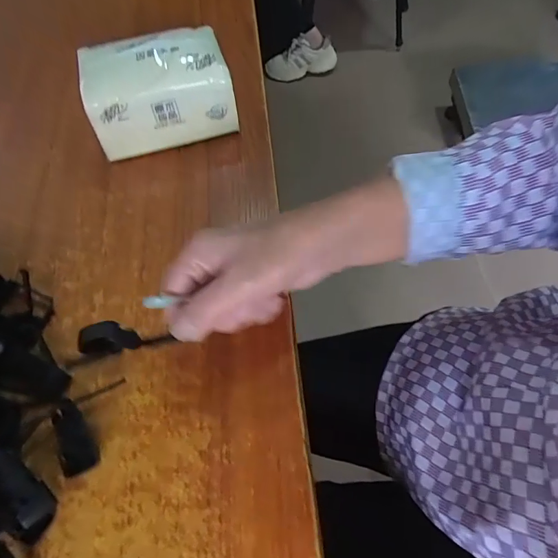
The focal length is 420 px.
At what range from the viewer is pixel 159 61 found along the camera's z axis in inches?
14.57

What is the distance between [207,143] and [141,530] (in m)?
0.333

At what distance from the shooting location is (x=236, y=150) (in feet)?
1.383

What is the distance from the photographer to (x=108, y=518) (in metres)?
0.260

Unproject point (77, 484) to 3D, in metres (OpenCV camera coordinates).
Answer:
(-0.131, 0.133, 0.271)

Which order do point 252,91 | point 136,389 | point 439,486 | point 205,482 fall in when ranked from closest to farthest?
point 205,482
point 136,389
point 439,486
point 252,91

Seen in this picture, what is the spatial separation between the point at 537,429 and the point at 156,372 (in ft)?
0.876

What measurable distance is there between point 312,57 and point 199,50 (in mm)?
1101

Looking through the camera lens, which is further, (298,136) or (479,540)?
(298,136)

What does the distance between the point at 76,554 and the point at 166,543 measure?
0.054 m

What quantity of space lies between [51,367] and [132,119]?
22.5cm

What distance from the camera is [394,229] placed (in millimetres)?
286

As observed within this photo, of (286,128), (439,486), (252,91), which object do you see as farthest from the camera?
(286,128)

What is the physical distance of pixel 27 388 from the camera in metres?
0.296

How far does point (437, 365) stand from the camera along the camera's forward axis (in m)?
0.388

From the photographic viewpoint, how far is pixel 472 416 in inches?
13.12

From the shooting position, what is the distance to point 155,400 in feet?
0.973

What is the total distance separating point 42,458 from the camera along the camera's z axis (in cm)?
27.8

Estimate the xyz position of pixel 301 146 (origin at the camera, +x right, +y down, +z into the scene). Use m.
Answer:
(0.084, -0.499, 1.565)

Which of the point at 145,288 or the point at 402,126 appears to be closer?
the point at 145,288

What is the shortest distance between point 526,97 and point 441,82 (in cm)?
40.5

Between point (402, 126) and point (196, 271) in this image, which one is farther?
point (402, 126)

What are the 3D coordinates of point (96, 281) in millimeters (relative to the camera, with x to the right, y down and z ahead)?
(-152, 2, 346)
